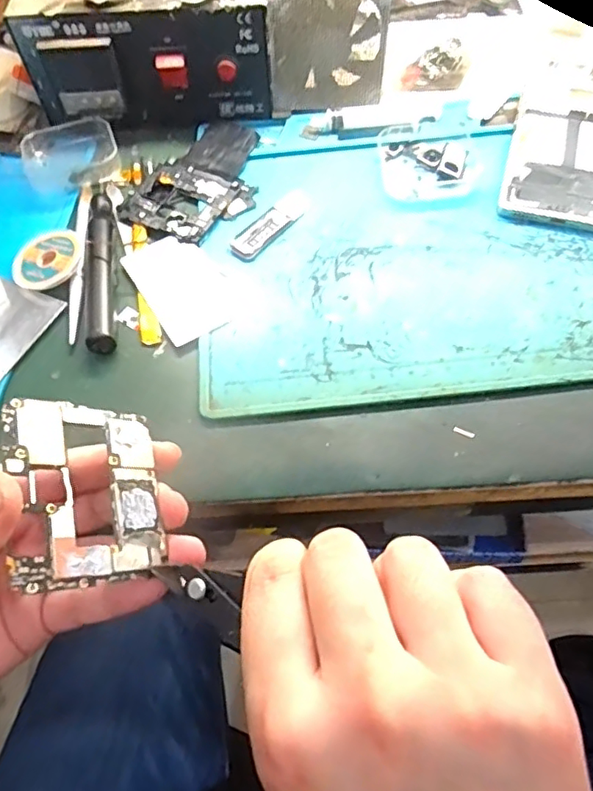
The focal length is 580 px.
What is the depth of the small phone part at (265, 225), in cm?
37.4
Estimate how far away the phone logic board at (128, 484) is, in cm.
20.9
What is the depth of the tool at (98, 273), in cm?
35.5
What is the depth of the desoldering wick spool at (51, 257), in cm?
35.7
